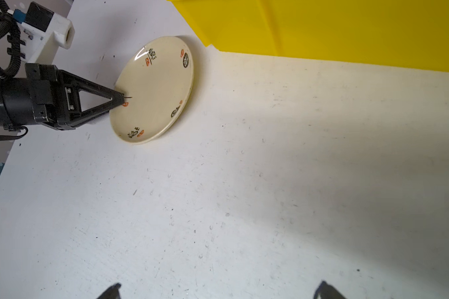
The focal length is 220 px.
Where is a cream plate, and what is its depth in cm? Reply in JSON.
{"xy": [154, 82], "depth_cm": 33.0}
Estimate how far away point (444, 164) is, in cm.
15.9
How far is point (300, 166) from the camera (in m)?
0.20
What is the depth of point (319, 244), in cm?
18.2
